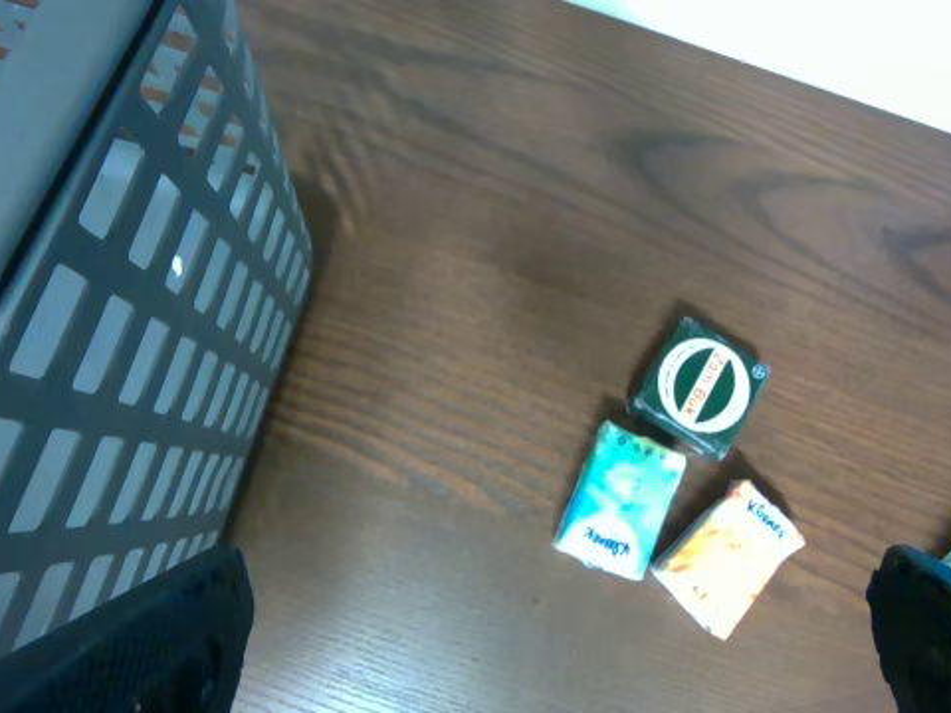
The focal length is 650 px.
Compute the distance along the gripper's forward axis from the finger tips to the grey basket at pixel x=117, y=246. In centimeters, please. -> The grey basket at pixel x=117, y=246 is 8.7cm ahead.
How far ahead of the fingertips, along the gripper's axis, is the mint packet at pixel x=633, y=472 (centimeters)? -> Approximately 22.2cm.
Where does the grey basket at pixel x=117, y=246 sit, left or right, with respect to the gripper? -> Hmm, left.
Would the hand remain short of the yellow snack bag at pixel x=720, y=563 following a 40cm forward move along its axis? True or false? -> false
